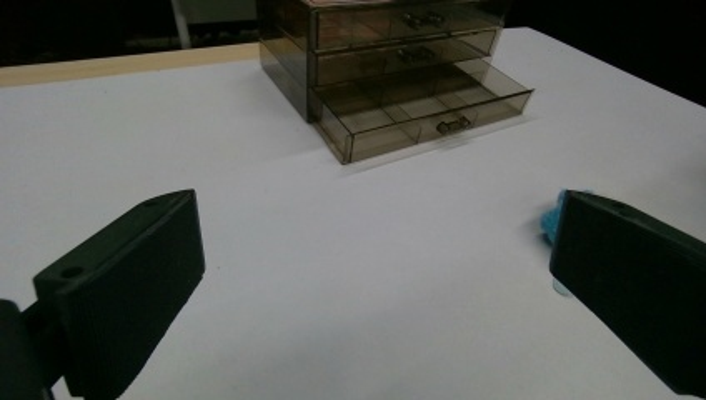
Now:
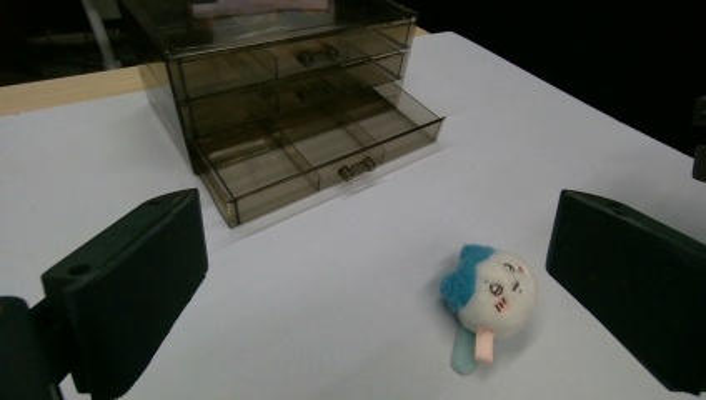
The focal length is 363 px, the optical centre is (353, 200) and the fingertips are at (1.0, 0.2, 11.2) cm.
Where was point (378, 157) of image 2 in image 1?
[472, 118]
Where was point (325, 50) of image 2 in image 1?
[431, 17]
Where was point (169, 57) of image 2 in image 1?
[312, 7]
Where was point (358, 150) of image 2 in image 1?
[455, 109]
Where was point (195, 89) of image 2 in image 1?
[324, 41]
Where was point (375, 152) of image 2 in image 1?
[469, 113]
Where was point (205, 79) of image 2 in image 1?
[334, 32]
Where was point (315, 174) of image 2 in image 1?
[416, 125]
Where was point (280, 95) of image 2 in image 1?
[388, 57]
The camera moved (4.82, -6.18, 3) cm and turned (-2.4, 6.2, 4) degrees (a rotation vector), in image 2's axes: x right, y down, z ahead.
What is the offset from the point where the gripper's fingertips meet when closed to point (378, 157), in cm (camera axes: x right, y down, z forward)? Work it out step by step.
Same point in image 1: (472, 118)
Lens distortion: small
Without the rotation = (472, 118) rotated by (2.4, -6.2, -4) degrees = (425, 98)
Parallax in y = 98 - 157 = -59 px
Pixels from centre = 98 - 200 = -102 px
Depth = (focal length × move down - pixels from centre × move ahead) / parallax = (363 × (-6.18) - (-102) × 3) / (-59) = (-2243.34 - (-306)) / (-59) = -1937.34 / (-59) = 32.8 cm
Right of the camera = (x - centre x) × depth / focal length = (378 - 353) × 32.8 / 363 = 2.3 cm
Down from the camera = (y - centre y) × depth / focal length = (157 - 200) × 32.8 / 363 = -3.9 cm
Offset = (right, down, depth) - fingertips = (2.3, -3.9, 32.8) - (1.0, 0.2, 11.2) = (1.3, -4.1, 21.6) cm
Between the fingers? no
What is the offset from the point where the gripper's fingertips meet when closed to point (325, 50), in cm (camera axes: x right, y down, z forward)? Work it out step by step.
Same point in image 1: (431, 17)
Lens distortion: small
Without the rotation = (431, 17) rotated by (2.4, -6.2, -4) degrees = (379, -3)
Parallax in x = 379 - 325 = 54 px
Pixels from centre = 379 - 353 = 26 px
Depth = (focal length × move right - pixels from centre × move ahead) / parallax = (363 × 4.82 - 26 × 3) / 54 = (1749.66 - 78) / 54 = 1671.66 / 54 = 31.0 cm
Right of the camera = (x - centre x) × depth / focal length = (325 - 353) × 31.0 / 363 = -2.4 cm
Down from the camera = (y - centre y) × depth / focal length = (50 - 200) × 31.0 / 363 = -12.8 cm
Offset = (right, down, depth) - fingertips = (-2.4, -12.8, 31.0) - (1.0, 0.2, 11.2) = (-3.4, -13.0, 19.8) cm
Between the fingers? no
